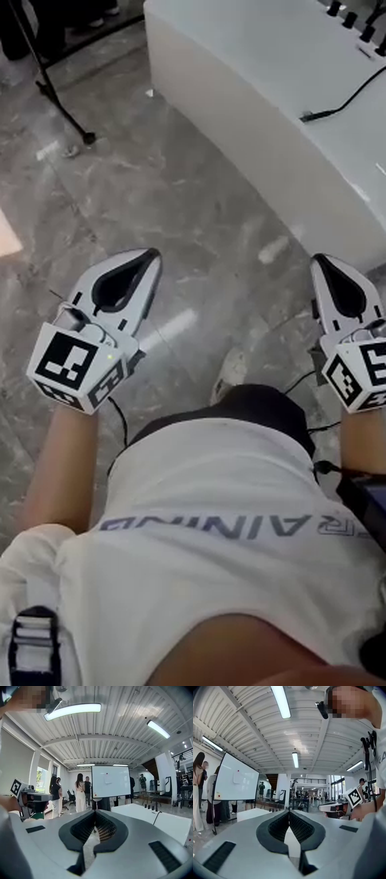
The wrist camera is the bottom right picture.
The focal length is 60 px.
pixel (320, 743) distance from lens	152 cm
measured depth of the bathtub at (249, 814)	104 cm
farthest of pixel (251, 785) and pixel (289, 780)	pixel (289, 780)
